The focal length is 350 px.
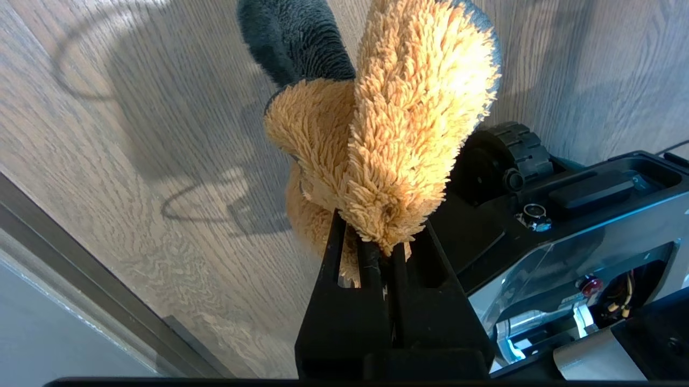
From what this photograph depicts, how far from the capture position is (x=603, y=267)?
41.2 cm

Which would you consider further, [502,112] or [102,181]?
[502,112]

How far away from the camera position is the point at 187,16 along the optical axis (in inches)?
13.60

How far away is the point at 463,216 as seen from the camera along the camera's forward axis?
416mm

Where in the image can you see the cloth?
[387, 145]

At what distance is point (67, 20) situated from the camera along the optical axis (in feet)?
1.043

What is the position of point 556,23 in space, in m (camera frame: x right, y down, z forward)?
(0.296, -0.248, 0.481)

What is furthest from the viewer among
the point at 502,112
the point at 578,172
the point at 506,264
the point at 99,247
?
the point at 502,112

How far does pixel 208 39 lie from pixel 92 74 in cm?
11.9

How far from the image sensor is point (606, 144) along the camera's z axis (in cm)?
67.5

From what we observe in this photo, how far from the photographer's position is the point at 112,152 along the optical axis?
0.399m

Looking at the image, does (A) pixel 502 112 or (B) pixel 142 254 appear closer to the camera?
(B) pixel 142 254

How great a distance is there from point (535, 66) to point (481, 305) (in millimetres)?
372

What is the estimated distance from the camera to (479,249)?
1.197 feet

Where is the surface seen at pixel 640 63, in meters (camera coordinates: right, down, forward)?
(0.492, -0.231, 0.572)

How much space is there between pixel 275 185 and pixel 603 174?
1.337 feet

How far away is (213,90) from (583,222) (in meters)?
0.422

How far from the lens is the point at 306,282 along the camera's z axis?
651 mm
